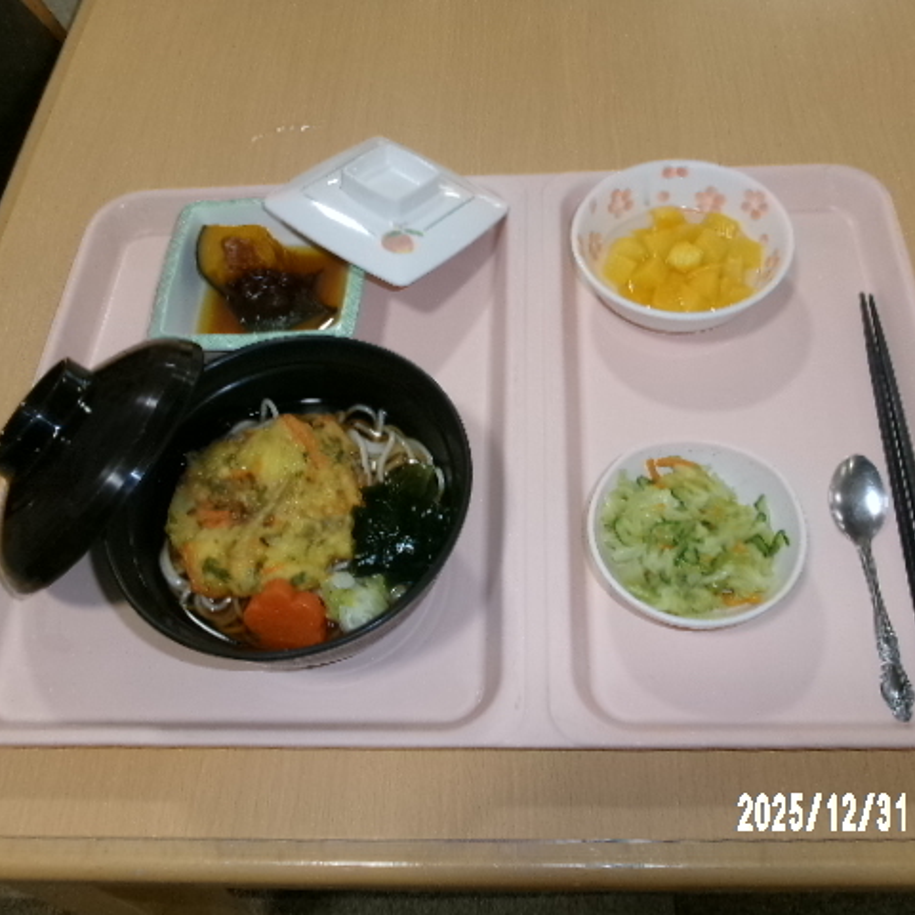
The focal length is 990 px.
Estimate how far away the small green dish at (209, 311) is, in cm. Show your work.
Edges: (159, 275), (363, 275)
Real size ≈ 11.1 cm
Size in pixels = 363 - 159 = 204 px
Depth = focal length · real size / size in pixels = 990 · 11.1 / 204 = 53.9 cm
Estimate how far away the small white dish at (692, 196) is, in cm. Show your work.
Edges: (570, 243), (794, 243)
Real size ≈ 12.0 cm
Size in pixels = 794 - 570 = 224 px
Depth = focal length · real size / size in pixels = 990 · 12.0 / 224 = 53.0 cm
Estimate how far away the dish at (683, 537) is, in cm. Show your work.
Edges: (585, 536), (806, 536)
Real size ≈ 9.9 cm
Size in pixels = 806 - 585 = 221 px
Depth = focal length · real size / size in pixels = 990 · 9.9 / 221 = 44.3 cm
